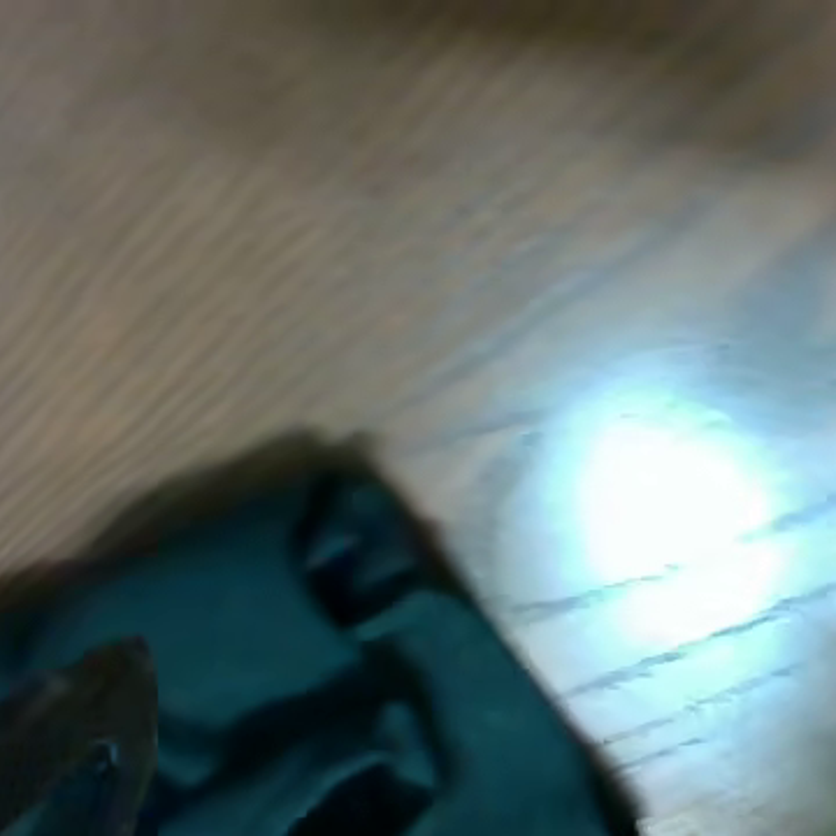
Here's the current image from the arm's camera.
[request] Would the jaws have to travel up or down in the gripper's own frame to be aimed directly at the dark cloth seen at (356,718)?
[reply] Down
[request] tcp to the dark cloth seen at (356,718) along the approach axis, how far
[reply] About 6.8 cm
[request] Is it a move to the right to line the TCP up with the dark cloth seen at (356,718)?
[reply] No
